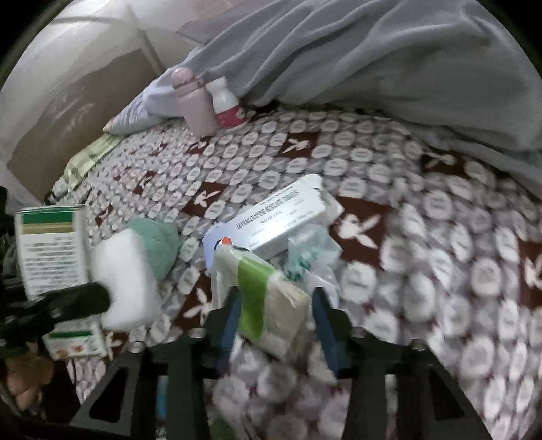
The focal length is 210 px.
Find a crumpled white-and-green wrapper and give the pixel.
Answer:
(268, 294)

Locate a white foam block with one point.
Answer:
[125,278]

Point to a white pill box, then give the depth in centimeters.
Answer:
[285, 220], 16.4 centimeters

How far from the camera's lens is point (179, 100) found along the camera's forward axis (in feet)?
1.042

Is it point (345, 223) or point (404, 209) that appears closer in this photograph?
point (404, 209)

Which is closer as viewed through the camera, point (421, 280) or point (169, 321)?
point (421, 280)

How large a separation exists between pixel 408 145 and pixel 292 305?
0.671ft

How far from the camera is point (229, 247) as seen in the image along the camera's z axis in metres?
0.139

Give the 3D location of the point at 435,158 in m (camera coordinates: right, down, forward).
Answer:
(0.163, -0.082, 0.152)

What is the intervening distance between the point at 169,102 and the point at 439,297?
0.676m

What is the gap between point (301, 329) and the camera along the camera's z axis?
11.0cm

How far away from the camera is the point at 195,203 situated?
25.7 cm

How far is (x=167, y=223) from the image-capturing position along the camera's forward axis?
0.221 metres

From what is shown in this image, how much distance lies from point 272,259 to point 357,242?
0.069m

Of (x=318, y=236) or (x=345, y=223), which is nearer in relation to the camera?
(x=318, y=236)

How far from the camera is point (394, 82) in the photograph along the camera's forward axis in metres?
0.141

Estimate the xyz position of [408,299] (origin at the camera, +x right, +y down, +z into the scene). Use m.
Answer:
(0.082, 0.036, 0.104)

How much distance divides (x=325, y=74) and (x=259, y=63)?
11.8 centimetres

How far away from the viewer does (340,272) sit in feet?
0.464

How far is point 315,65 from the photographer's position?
0.178 m
